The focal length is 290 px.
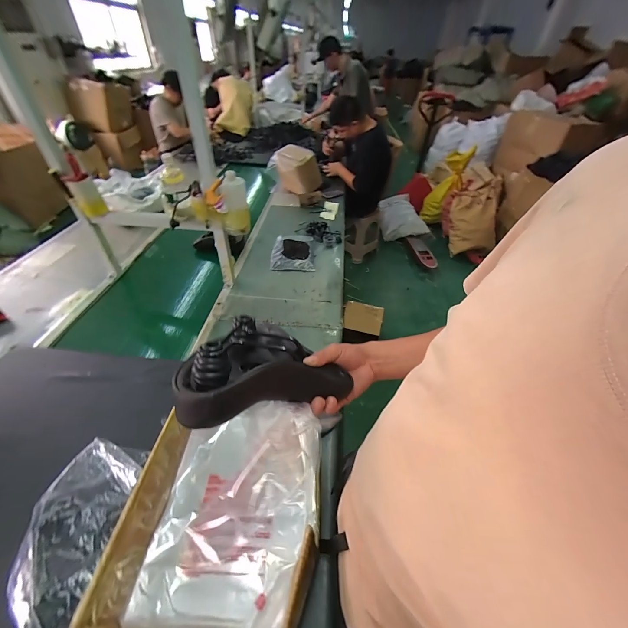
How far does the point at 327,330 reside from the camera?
1105 millimetres

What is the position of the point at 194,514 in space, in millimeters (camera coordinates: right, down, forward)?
(-253, 424, 608)

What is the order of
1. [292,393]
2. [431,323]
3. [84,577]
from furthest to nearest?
[431,323], [84,577], [292,393]

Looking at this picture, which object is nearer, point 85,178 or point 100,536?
point 100,536

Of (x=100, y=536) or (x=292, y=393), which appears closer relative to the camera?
(x=292, y=393)

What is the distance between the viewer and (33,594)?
1.577 feet

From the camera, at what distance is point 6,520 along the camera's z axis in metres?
0.86

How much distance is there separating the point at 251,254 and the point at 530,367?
1.37 meters

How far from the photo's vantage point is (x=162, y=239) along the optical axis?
1798 mm

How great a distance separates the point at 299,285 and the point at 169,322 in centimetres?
75.4

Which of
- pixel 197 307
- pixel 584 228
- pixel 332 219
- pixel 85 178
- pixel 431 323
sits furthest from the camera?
pixel 431 323

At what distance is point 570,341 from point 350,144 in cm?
251.4

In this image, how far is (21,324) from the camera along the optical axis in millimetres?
1124

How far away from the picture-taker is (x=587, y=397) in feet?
0.50

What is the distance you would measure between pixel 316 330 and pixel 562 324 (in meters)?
0.94

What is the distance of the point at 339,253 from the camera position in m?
1.48

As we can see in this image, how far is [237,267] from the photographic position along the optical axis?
4.940ft

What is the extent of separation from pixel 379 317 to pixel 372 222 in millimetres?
1149

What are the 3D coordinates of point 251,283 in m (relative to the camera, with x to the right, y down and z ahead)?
(-0.277, -0.133, 1.268)

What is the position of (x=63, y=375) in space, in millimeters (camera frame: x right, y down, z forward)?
(-803, 198, 919)

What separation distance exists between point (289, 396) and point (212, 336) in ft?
2.51

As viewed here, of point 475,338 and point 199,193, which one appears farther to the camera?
point 199,193

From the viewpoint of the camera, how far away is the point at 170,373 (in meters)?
0.92
